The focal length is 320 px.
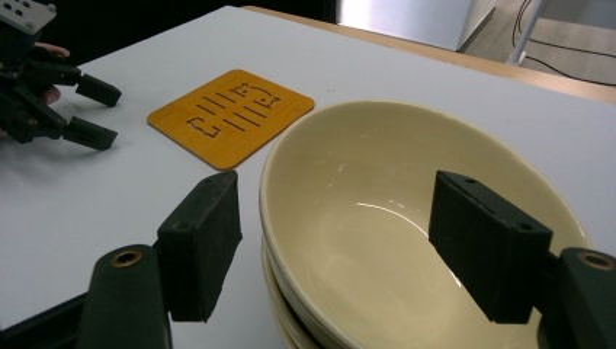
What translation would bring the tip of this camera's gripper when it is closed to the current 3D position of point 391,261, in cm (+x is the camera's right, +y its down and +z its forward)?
(3.4, 3.5, 4.8)

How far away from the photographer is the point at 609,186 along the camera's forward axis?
0.264 metres

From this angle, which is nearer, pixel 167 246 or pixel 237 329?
pixel 167 246

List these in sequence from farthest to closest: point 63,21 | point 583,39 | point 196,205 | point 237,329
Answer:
point 583,39, point 63,21, point 237,329, point 196,205

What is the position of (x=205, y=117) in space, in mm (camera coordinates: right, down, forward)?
(-111, -64, 345)

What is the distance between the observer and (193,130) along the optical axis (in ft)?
1.077

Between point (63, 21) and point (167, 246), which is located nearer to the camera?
point (167, 246)

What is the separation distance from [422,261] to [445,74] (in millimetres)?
315

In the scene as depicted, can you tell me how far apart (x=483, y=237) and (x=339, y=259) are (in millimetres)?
88

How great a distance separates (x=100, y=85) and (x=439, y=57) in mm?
447

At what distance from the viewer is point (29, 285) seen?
216 mm

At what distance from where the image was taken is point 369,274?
156mm

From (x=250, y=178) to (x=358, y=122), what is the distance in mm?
148

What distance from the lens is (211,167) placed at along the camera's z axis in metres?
0.293

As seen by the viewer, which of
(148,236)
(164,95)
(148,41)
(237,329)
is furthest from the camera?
(148,41)

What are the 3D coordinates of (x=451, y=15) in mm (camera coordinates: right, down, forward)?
(725, -803, 1571)

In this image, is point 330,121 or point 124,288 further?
point 330,121

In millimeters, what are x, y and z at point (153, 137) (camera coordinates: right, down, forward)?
(-160, -39, 328)

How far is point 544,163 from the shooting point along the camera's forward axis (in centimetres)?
28.6

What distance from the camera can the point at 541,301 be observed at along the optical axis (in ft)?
0.230

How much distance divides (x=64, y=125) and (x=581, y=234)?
1.197ft

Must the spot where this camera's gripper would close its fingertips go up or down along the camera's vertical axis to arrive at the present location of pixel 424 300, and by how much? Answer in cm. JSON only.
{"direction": "down", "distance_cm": 5.1}

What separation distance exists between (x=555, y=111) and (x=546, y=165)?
9.7 centimetres

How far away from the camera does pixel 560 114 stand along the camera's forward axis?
336mm

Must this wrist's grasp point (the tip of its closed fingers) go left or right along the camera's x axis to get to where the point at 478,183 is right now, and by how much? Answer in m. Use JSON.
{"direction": "right", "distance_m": 0.042}

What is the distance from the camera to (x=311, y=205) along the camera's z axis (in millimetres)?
157

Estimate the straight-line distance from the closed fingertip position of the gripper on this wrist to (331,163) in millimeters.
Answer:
50
